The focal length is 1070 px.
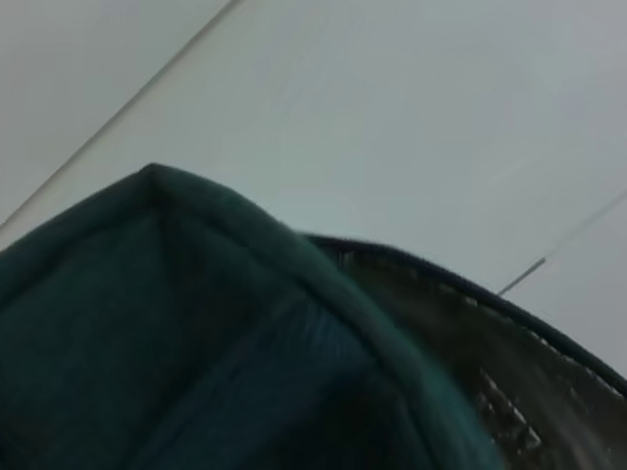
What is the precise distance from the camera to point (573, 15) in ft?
1.662

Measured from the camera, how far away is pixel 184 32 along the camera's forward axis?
1.305ft

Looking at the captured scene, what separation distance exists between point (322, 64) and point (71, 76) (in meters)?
0.111

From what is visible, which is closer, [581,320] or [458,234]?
[458,234]

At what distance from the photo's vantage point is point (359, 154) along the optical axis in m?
0.516

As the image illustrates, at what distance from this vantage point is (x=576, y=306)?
801mm

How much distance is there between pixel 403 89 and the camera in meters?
0.490

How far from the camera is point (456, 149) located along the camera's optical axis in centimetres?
55.1

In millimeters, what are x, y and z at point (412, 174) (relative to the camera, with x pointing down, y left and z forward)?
(-31, -50, 552)

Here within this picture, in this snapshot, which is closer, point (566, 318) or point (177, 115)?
point (177, 115)

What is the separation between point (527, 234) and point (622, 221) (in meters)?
0.086

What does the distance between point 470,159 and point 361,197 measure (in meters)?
0.064

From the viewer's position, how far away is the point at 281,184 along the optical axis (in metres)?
0.506

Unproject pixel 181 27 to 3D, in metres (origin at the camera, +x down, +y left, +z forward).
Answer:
(-0.077, 0.049, 0.394)

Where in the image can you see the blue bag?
(131, 447)

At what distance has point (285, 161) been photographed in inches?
19.35

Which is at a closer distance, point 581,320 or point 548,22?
point 548,22

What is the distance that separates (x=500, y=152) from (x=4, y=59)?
29.2 centimetres
